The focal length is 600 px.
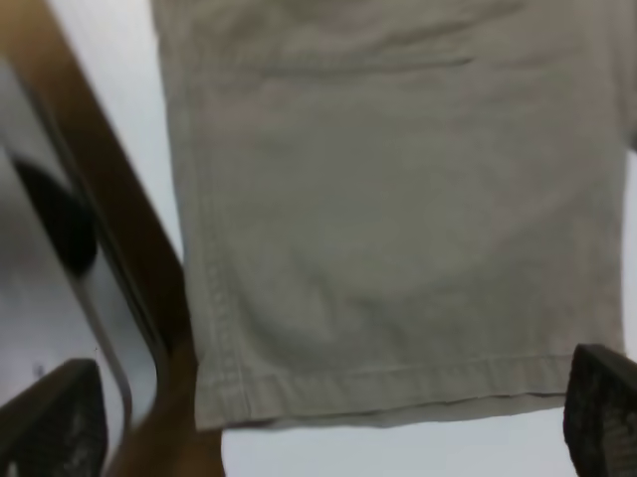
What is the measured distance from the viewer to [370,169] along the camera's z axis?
1.097 ft

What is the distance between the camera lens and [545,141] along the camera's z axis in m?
0.318

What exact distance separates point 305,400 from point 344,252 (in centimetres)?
8.0

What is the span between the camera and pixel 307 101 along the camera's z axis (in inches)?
13.09

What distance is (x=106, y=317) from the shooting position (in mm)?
602

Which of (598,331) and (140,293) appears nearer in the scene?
(598,331)

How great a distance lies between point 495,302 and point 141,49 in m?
0.227

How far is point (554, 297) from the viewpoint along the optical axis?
0.315 meters

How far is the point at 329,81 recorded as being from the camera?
33.2cm

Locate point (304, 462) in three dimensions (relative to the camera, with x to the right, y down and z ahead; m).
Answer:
(-0.009, 0.117, 0.317)

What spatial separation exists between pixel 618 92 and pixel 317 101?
6.49 inches

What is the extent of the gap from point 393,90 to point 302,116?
5.2 centimetres

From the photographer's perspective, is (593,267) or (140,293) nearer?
(593,267)

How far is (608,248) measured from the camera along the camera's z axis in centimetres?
32.4

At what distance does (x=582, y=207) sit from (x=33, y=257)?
0.381 metres

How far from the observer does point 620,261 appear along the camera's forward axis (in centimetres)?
32.8

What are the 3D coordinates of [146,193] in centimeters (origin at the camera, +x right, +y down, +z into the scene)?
(-9.2, -2.4, 32.2)

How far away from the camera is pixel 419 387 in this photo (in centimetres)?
32.0

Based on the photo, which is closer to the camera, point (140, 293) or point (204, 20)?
point (204, 20)

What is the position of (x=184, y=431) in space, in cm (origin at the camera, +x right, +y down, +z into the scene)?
(-20.8, 29.6, 93.4)

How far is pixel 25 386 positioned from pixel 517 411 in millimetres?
342
